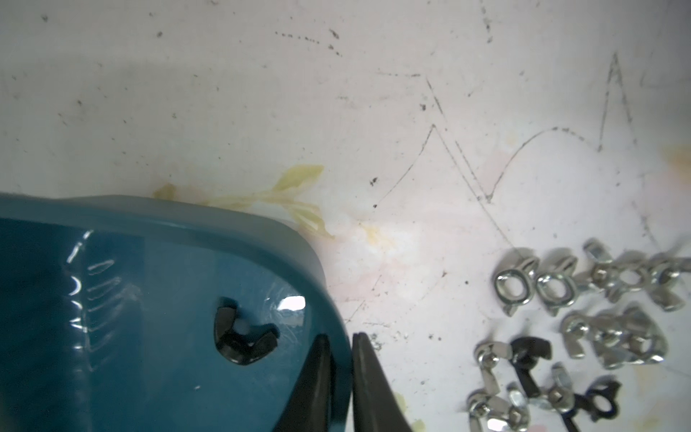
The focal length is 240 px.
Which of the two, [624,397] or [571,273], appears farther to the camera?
[624,397]

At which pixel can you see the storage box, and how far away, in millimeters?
(150, 299), 140 millimeters

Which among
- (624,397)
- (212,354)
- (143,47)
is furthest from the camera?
(624,397)

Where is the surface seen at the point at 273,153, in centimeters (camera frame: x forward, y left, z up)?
(13.3, 3.7, 2.9)

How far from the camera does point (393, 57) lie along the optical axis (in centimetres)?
12.7

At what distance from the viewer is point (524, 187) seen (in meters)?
0.146

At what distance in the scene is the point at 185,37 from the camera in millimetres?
119

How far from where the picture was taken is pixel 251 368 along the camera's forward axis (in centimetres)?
15.0

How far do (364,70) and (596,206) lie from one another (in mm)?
164

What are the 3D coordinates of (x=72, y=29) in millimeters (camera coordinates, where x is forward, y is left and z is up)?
(115, 128, 81)

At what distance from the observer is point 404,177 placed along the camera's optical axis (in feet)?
0.460

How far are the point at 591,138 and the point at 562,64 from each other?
0.045 m

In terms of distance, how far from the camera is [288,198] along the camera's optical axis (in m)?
0.138

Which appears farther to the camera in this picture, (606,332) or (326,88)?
(606,332)

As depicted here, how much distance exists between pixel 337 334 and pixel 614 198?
0.192 m

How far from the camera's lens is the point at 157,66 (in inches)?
4.75

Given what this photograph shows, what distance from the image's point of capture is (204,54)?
0.397 ft

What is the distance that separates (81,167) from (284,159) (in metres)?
0.106
